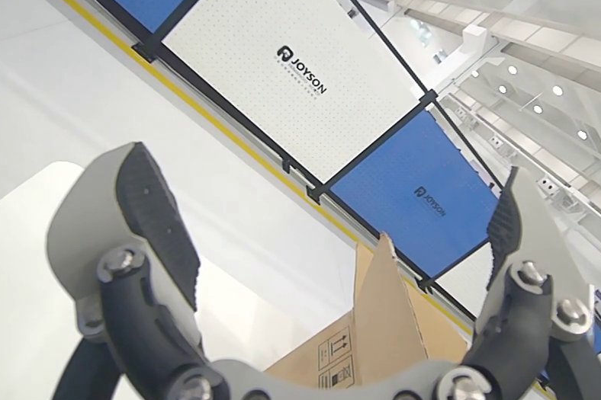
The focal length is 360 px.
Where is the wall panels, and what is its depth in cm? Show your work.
Location: (247, 10)
Opposite edges: (241, 111), (345, 13)
Apparent size = sqrt((345 - 241)^2 + (111 - 13)^2) = 143 px
True size: about 90.6 cm
Depth = focal length * true size / apparent size = 360 * 90.6 / 143 = 228.1 cm
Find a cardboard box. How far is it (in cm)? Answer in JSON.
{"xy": [331, 358], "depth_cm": 39.7}
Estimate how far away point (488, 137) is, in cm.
988.2
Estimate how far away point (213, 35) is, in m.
2.139
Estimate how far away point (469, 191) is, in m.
2.942
